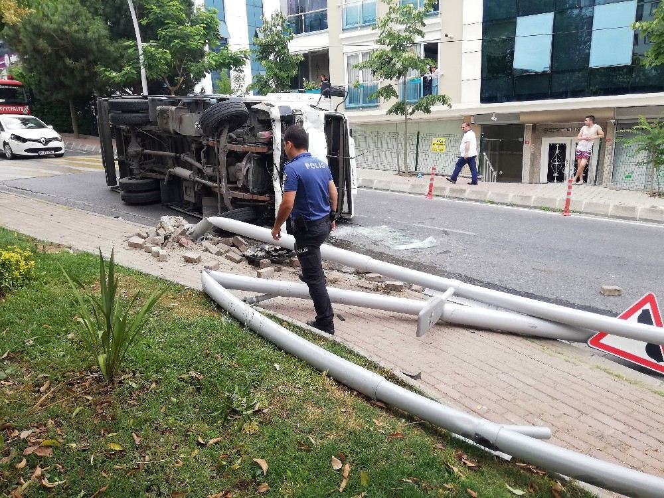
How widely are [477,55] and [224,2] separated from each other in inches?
944

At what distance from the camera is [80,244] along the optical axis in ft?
24.8

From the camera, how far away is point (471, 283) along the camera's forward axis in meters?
7.37

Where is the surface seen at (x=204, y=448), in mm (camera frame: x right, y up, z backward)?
(-736, -1154, -3246)

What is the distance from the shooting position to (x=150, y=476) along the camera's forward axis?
2998 mm

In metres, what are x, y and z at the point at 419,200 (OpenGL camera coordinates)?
(2.12, 1.19, -13.62)

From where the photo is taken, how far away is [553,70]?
1933cm

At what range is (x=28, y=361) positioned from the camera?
13.1 ft

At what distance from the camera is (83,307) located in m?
3.73

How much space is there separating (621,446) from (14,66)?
36.5 meters

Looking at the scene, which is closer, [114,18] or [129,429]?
[129,429]

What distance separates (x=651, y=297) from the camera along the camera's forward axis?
4719mm

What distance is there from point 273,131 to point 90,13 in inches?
848

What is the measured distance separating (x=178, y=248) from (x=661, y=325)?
227 inches

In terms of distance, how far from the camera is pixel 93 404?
3.54 meters

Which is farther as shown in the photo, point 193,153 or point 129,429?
point 193,153

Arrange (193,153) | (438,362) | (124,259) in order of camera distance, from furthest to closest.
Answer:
(193,153) → (124,259) → (438,362)

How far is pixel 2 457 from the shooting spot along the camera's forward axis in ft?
10.0

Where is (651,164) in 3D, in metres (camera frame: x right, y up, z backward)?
(8.36, 2.22, -14.70)

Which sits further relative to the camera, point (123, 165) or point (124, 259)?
point (123, 165)

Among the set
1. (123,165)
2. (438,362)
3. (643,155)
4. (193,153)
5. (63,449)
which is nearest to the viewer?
(63,449)

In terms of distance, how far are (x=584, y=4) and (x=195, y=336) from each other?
18.9m

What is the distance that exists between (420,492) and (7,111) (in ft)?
98.9
